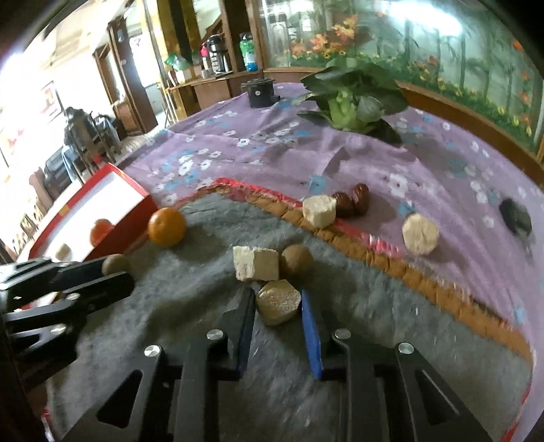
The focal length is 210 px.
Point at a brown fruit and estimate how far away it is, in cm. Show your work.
Position in the image: (344, 204)
Opposite edges: (340, 191), (347, 217)
Size in pixels = √((347 − 340)² + (217 − 191)²) = 27 px
Real size ≈ 2.2 cm
Distance = focal length × real size / size in pixels = 210 × 2.2 / 27 = 17.1 cm
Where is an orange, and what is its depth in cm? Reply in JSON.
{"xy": [167, 227], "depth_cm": 15.0}
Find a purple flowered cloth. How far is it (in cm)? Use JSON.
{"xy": [444, 174], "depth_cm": 19.5}
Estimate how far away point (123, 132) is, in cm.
294.7
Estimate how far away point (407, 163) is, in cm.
19.8
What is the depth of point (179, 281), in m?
0.145
